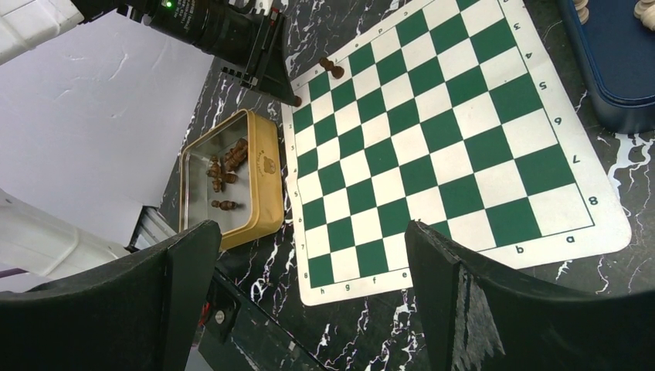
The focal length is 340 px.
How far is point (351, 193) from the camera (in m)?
0.411
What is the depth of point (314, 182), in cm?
45.1
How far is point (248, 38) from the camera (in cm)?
38.9
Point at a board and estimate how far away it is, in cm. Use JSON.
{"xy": [437, 139], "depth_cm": 35.5}
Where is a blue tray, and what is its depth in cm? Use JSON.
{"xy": [612, 42], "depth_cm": 27.6}
